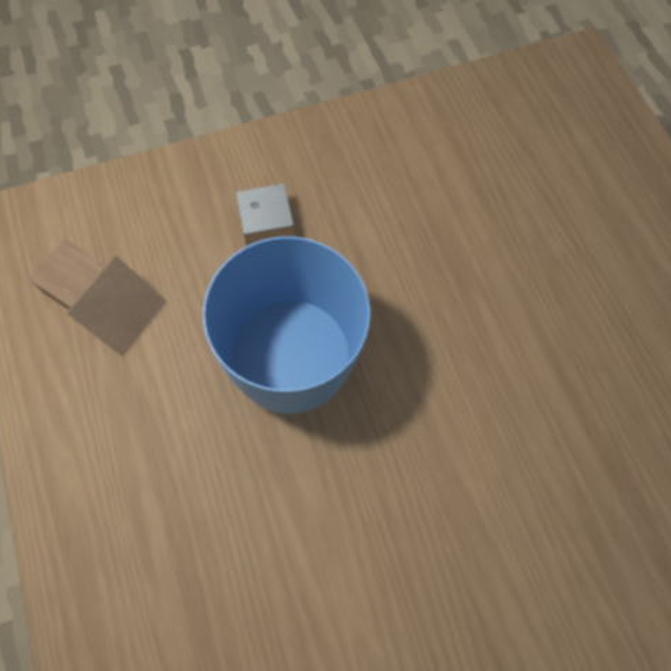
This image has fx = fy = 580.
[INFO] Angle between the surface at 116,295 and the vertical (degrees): 41°
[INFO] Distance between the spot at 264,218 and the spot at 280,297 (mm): 113 millimeters
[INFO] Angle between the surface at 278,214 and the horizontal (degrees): 0°
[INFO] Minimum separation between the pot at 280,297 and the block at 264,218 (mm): 87 millimeters
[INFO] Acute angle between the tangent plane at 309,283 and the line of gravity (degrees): 5°
